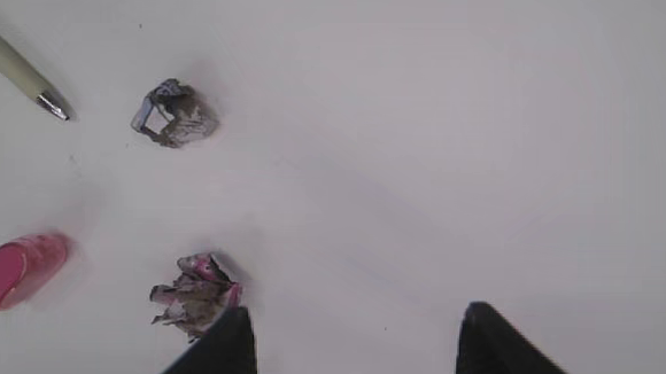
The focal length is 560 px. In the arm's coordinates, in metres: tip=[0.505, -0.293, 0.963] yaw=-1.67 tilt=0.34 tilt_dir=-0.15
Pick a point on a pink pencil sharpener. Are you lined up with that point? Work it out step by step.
Pink pencil sharpener: at (24, 264)
Spot straight below the gripper: (341, 222)
Offset right in the picture ≈ -0.144 m
Offset up in the picture ≈ -0.013 m
Picture right, in the arm's axes = (cos(yaw), sin(yaw)) = (cos(-1.67), sin(-1.67)) = (-0.099, -0.995)
Picture up, in the arm's axes = (-sin(yaw), cos(yaw)) = (0.995, -0.099)
Move = offset right × picture right + offset up × picture up = -0.144 × (-0.099, -0.995) + (-0.013) × (0.995, -0.099) = (0.001, 0.145) m
New position = tip + move = (0.505, -0.293) + (0.001, 0.145) = (0.506, -0.148) m
Distance to move = √(0.001² + 0.145²) = 0.145 m
Lined up (within 0.02 m)? 0.145 ≥ 0.02, so no
